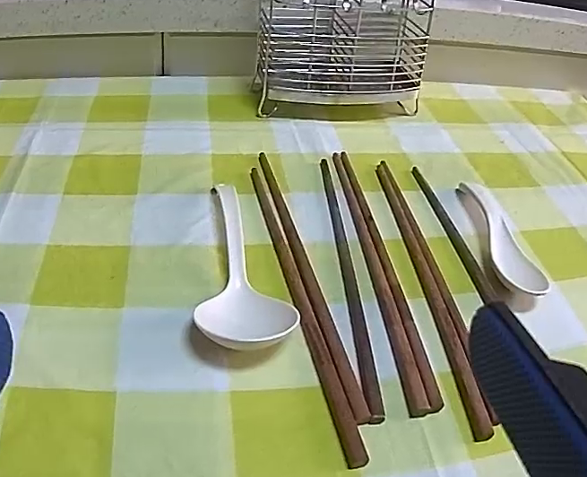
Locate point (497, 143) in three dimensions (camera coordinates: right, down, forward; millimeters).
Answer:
(202, -88, 512)

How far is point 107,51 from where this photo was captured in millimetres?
531

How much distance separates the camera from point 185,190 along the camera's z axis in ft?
1.326

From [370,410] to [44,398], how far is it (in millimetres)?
163

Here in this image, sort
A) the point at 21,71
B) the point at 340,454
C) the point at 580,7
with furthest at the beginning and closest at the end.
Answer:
the point at 580,7 > the point at 21,71 > the point at 340,454

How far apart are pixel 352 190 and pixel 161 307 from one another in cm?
17.9

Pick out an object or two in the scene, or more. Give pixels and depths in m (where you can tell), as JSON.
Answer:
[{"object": "chopsticks", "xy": [349, 284], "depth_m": 0.341}, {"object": "wire utensil rack", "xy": [344, 32]}, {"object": "tablecloth", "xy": [82, 247], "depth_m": 0.344}, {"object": "larger spoon", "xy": [244, 315], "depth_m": 0.308}]

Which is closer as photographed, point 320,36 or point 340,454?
point 340,454

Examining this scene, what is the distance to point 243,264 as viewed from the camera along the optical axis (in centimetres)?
33.2

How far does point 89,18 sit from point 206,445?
0.426 metres

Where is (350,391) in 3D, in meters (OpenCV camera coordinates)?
(0.030, 0.079, 0.277)

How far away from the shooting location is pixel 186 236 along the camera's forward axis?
0.366 meters

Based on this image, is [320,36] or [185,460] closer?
[185,460]

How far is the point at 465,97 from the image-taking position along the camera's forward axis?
59.2 centimetres

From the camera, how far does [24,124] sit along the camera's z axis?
0.458 metres

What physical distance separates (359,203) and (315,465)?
0.211 m

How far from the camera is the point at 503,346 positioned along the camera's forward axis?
10.4 cm

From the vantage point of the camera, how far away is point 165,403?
0.263m
